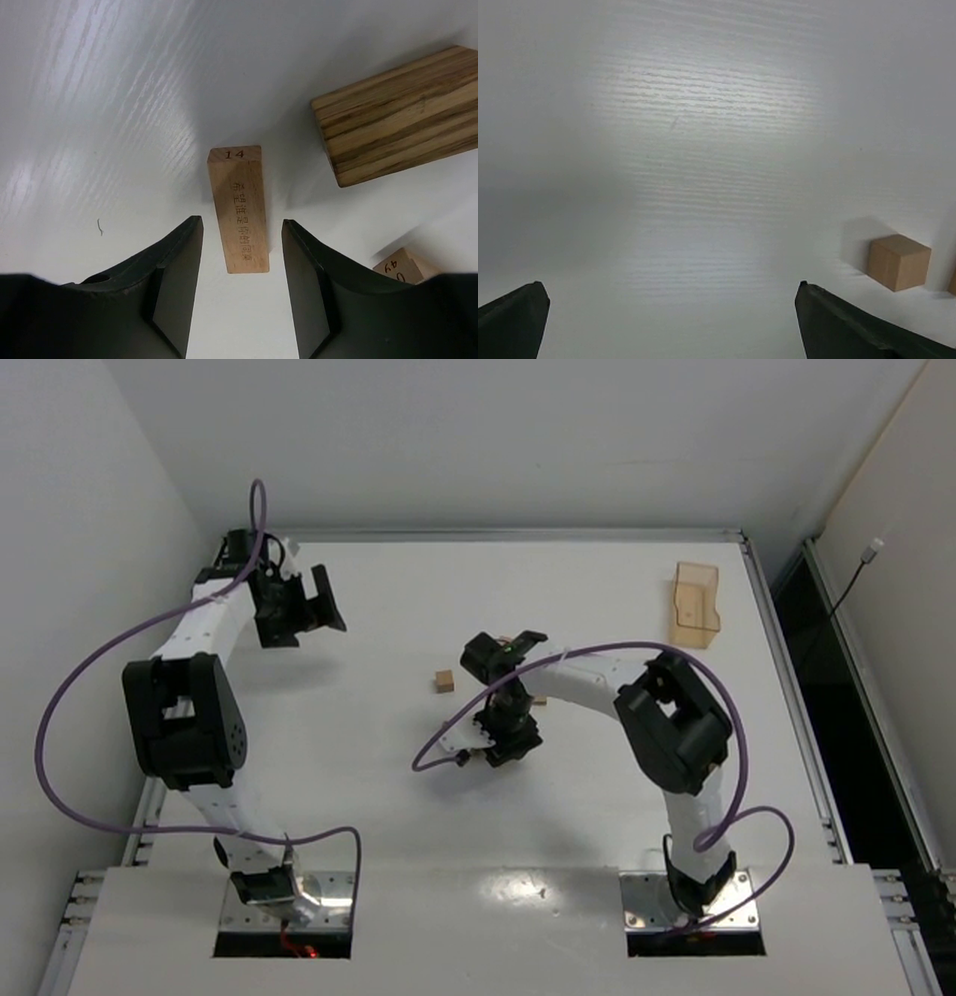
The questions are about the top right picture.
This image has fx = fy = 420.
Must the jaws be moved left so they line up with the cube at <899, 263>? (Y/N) N
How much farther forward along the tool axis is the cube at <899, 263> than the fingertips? 9.4 centimetres
